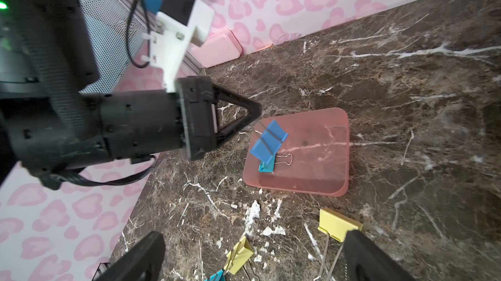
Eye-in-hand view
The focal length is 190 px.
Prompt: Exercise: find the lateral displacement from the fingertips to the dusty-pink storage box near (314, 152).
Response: Right by 11.1 cm.

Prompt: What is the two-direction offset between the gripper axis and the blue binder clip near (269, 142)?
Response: Right by 2.3 cm and down by 3.7 cm.

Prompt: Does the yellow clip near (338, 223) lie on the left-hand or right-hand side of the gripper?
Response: Right.

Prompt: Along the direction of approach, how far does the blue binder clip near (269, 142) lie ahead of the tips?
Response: 16.7 cm.

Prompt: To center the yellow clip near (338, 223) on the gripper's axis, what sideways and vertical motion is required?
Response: Right by 11.6 cm and down by 12.5 cm.

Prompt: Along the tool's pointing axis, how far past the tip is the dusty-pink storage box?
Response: 22.6 cm.

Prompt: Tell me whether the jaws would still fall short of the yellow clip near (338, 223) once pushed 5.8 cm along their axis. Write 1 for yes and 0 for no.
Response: 1

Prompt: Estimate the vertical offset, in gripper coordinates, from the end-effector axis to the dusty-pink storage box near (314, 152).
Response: Down by 8.8 cm.

